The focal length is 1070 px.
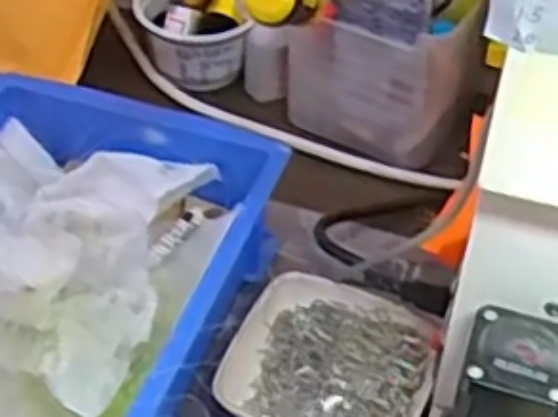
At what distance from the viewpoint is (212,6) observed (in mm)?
701

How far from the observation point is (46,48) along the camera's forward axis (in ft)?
2.23

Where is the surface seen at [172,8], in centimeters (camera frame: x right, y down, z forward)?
(-7.0, -13.1, 70.2)

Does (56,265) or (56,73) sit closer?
(56,265)

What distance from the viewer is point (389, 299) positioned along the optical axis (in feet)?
1.82

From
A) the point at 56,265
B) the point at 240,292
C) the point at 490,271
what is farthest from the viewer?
the point at 240,292

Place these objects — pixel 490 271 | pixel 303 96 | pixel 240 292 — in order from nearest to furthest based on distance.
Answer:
pixel 490 271
pixel 240 292
pixel 303 96

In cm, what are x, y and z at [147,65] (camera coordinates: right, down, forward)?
(-9.0, -9.8, 73.2)

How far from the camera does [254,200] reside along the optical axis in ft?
1.79

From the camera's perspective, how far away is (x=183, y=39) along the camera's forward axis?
0.69 m

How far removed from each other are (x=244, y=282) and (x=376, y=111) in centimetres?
13.6

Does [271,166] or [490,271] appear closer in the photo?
[490,271]

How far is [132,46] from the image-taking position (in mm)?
730

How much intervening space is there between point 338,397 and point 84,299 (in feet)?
0.43

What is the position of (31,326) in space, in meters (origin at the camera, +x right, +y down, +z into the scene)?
(-0.116, 0.056, 0.498)

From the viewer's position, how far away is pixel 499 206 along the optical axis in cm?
42.9

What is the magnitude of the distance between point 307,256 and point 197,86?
6.34 inches

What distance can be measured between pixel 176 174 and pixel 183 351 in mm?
129

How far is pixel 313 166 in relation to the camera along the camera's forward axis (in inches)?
26.46

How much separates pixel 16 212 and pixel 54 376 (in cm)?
11.3

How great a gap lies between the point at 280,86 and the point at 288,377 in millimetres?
227

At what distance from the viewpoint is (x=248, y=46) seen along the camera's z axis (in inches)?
27.30

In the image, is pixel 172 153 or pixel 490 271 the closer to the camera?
pixel 490 271
